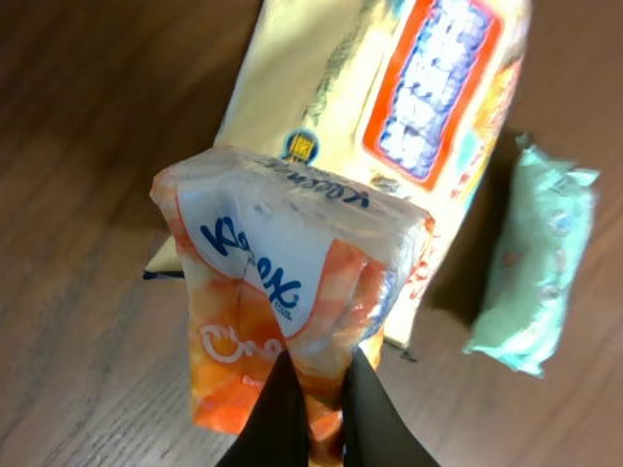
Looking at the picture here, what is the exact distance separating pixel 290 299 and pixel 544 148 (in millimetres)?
236

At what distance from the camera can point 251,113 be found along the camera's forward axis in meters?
0.17

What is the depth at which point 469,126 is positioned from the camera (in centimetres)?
19.5

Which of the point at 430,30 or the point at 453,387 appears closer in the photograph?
the point at 430,30

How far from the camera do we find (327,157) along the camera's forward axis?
177mm

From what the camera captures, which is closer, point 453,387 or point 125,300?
point 125,300

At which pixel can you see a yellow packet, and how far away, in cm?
(395, 117), 18.1 cm

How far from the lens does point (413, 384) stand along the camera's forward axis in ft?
0.76

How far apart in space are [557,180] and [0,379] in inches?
10.11

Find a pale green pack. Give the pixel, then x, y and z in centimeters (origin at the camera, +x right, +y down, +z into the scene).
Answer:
(530, 260), at (11.2, 1.4, 21.5)

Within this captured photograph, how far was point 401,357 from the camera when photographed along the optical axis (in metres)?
0.23

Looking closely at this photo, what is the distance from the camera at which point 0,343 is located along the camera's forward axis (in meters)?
0.15

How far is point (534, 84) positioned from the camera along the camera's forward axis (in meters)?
0.24

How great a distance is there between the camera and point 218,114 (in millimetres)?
176

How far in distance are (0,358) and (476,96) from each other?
222 millimetres

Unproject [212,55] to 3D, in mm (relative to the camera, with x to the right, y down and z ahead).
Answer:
(-41, -73, 172)

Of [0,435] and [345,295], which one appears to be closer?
[345,295]

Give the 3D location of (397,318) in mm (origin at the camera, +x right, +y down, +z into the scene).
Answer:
(38, 37, 185)

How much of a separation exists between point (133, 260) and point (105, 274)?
0.01 metres
